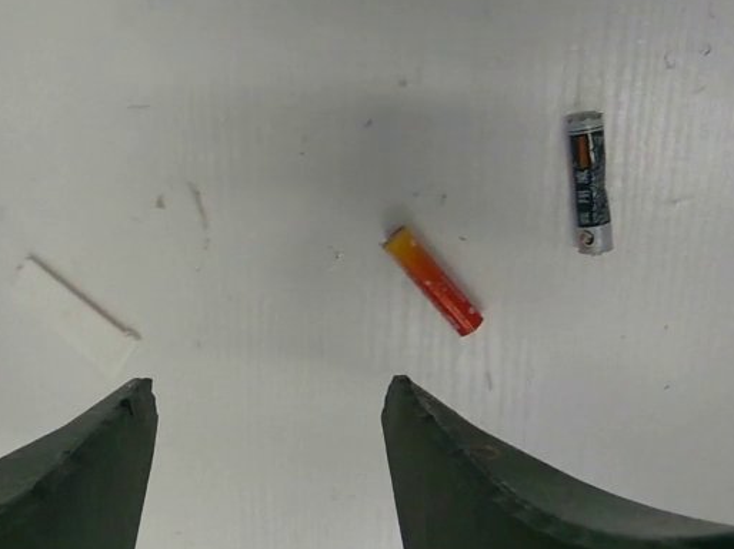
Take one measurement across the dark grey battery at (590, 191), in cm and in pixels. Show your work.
True size: about 4.4 cm
Endpoints: (584, 111), (595, 254)
Size in the image = sqrt((595 - 584)^2 + (254 - 111)^2) = 143 px
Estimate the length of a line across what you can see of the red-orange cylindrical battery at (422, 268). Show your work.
True size: about 4.4 cm
Endpoints: (393, 234), (475, 329)
Size in the image = sqrt((475 - 393)^2 + (329 - 234)^2) = 125 px
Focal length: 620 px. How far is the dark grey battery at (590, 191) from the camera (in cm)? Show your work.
Depth = focal length * true size / size in the image = 620 * 4.4 / 143 = 19.1 cm
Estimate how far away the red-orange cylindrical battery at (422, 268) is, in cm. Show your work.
Depth = focal length * true size / size in the image = 620 * 4.4 / 125 = 21.8 cm
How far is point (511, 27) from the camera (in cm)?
18.7
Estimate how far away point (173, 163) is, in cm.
23.8
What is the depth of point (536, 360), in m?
0.221
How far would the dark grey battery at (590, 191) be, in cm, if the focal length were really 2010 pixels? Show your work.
Depth = focal length * true size / size in the image = 2010 * 4.4 / 143 = 61.8 cm
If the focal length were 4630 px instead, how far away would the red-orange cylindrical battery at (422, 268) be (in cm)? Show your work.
Depth = focal length * true size / size in the image = 4630 * 4.4 / 125 = 163.0 cm
